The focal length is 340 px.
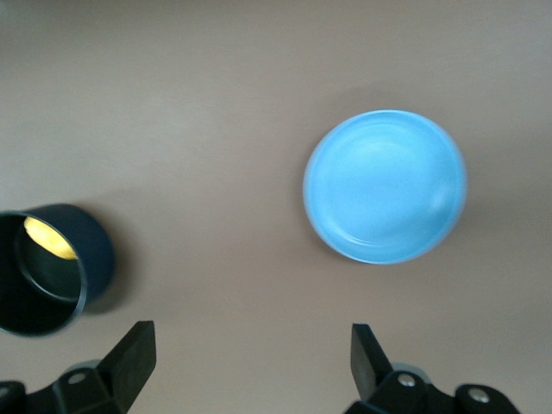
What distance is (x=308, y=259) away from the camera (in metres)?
0.476

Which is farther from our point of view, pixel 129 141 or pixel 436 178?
pixel 129 141

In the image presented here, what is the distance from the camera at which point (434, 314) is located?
0.476 metres

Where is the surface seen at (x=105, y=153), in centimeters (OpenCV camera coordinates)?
(-24.5, -7.9, 47.2)

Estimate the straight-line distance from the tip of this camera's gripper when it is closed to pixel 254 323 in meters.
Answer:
0.357

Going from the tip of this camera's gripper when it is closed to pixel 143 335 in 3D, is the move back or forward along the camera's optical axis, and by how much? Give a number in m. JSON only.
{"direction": "back", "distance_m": 0.028}

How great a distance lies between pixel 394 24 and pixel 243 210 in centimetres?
30.8

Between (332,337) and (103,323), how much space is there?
1.175ft

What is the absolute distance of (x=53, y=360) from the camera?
0.542 metres

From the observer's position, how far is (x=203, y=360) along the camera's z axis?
0.520 meters

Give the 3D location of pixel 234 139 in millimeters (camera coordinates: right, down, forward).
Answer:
(-60, -94, 454)

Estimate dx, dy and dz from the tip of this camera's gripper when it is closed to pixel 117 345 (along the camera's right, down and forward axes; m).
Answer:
(-0.050, -0.008, -0.038)

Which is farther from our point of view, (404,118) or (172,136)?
(172,136)

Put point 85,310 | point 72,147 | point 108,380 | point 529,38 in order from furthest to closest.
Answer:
point 85,310 > point 72,147 > point 529,38 > point 108,380

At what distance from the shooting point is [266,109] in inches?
17.47

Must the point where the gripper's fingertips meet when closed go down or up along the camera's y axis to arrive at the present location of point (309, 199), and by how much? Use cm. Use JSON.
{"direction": "up", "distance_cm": 7.1}

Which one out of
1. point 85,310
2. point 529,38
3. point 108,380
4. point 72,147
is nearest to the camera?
point 108,380

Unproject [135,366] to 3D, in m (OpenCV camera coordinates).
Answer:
(-0.055, 0.061, 0.128)

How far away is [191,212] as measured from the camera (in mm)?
478

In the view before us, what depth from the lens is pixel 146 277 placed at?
19.75 inches

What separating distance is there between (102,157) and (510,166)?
1.824ft

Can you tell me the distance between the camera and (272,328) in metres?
0.500

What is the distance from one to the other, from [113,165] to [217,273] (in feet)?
0.709

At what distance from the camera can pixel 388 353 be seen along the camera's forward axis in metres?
0.493

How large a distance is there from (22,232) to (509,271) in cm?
70.4

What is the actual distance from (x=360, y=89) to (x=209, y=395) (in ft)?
1.684

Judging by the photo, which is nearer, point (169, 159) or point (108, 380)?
point (108, 380)
